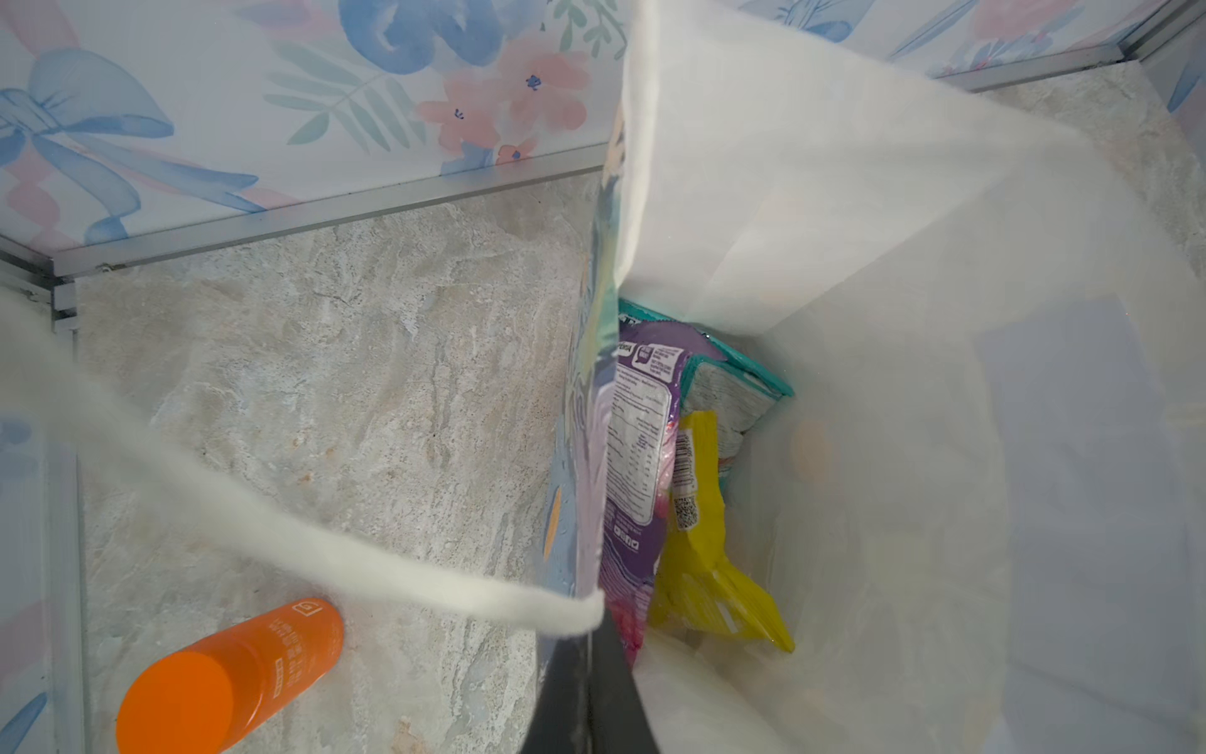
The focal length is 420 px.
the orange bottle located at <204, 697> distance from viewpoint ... 199 mm
